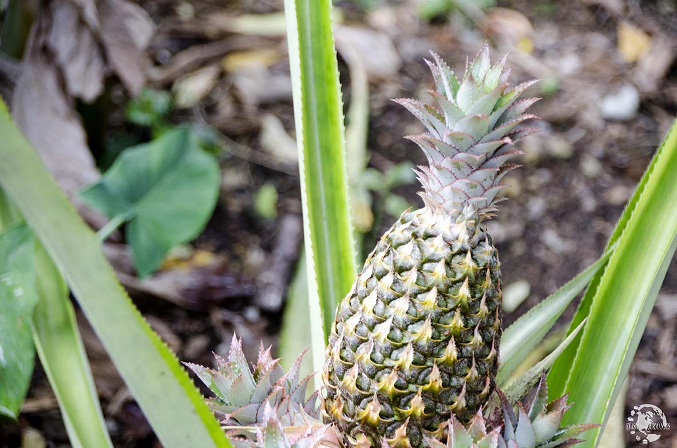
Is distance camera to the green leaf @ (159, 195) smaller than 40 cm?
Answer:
no
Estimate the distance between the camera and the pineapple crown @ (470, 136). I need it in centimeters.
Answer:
I'd estimate 56.7 cm.
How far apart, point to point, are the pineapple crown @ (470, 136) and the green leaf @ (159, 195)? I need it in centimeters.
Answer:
Best guess: 35.2 cm.
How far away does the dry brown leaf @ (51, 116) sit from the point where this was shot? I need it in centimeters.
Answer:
About 87.2 cm from the camera.
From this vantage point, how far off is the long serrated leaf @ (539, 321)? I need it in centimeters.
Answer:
That's 62.9 cm.
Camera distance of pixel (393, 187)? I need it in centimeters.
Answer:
Maybe 107.8 cm.
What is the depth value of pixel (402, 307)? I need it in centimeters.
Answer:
Somewhere near 57.3 cm.
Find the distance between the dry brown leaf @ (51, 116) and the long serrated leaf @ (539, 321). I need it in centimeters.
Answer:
~52.4 cm
